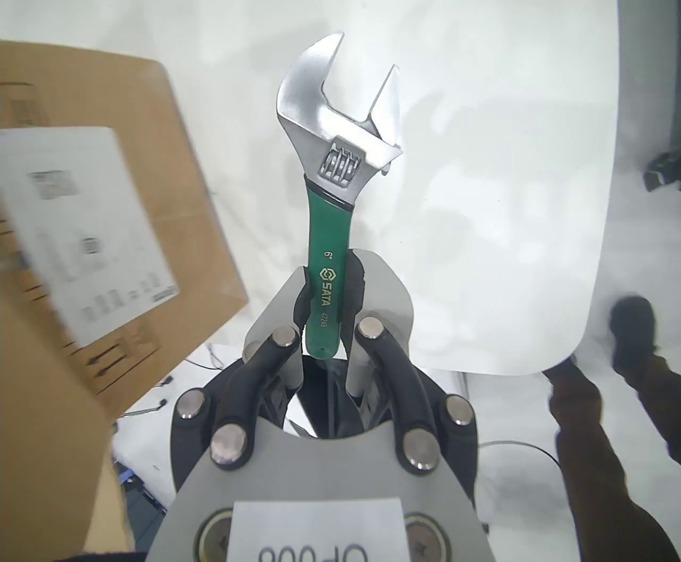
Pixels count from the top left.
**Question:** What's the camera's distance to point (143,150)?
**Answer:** I'd estimate 18.7 centimetres.

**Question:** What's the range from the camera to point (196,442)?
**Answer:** Looks like 6.2 centimetres.

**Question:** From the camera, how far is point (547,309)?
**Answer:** Estimated at 17.2 centimetres.

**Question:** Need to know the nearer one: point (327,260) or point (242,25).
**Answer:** point (327,260)

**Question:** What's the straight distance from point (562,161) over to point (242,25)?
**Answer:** Roughly 22.3 centimetres.

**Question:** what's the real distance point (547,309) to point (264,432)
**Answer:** Roughly 20.4 centimetres in a straight line.

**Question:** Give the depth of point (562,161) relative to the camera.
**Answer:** Roughly 13.4 centimetres.

